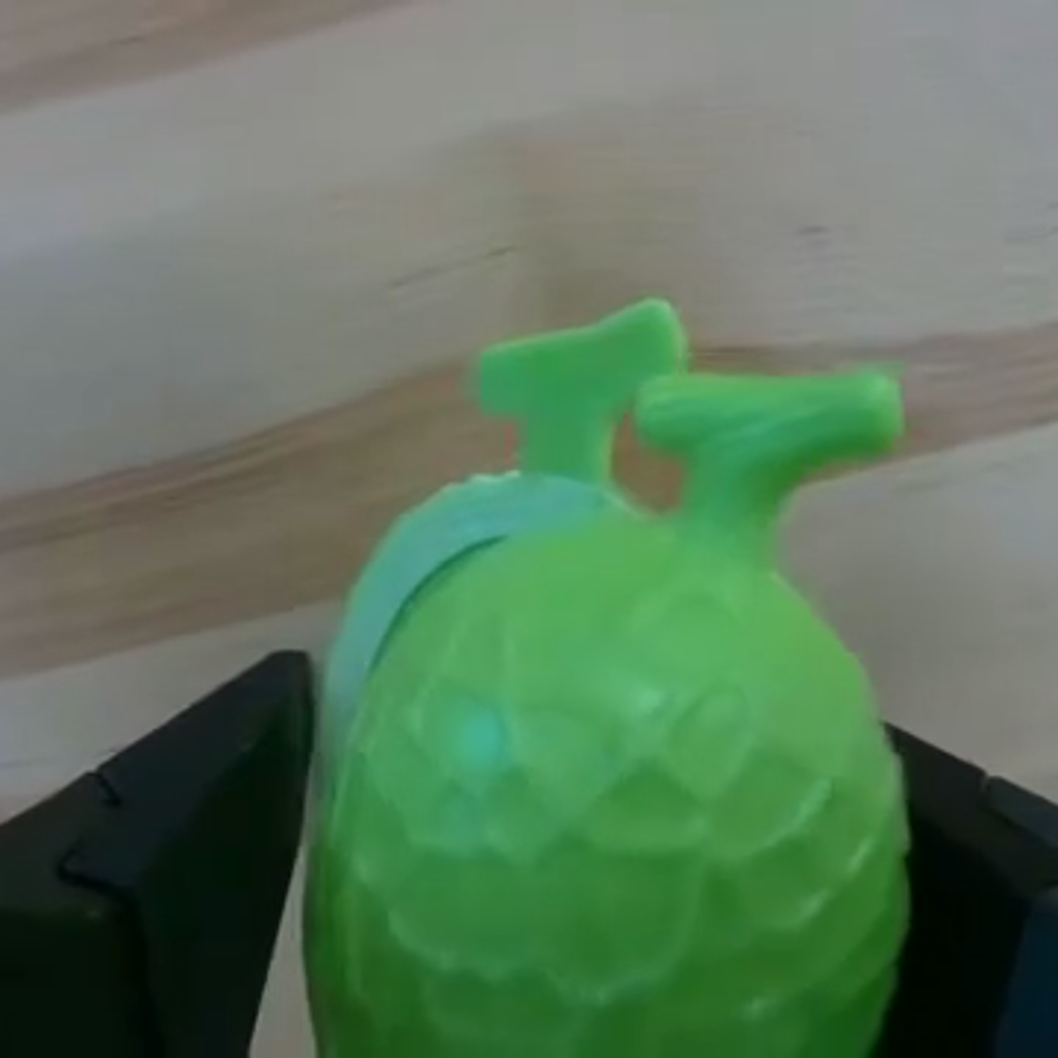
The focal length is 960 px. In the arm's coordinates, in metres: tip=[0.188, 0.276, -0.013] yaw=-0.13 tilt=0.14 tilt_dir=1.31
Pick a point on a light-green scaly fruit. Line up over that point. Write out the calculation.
Light-green scaly fruit: at (612, 794)
Spot straight below the gripper: (529, 704)
Offset right in the image ≈ 0.000 m
Offset up in the image ≈ 0.012 m, ignoring height (the point only appears below the landing spot because of the viewpoint)
Image right, in the arm's axes = (cos(yaw), sin(yaw)) = (cos(-0.13), sin(-0.13)) = (0.992, -0.130)
Image up, in the arm's axes = (-sin(yaw), cos(yaw)) = (0.130, 0.992)
Move = offset right × image right + offset up × image up = 0.000 × (0.992, -0.130) + 0.012 × (0.130, 0.992) = (0.002, 0.012) m
Goal = tip + move = (0.188, 0.276) + (0.002, 0.012) = (0.190, 0.288) m
Length of the move = √(0.002² + 0.012²) = 0.012 m
Lined up to begin with (within 0.02 m)? 0.012 < 0.02, so yes
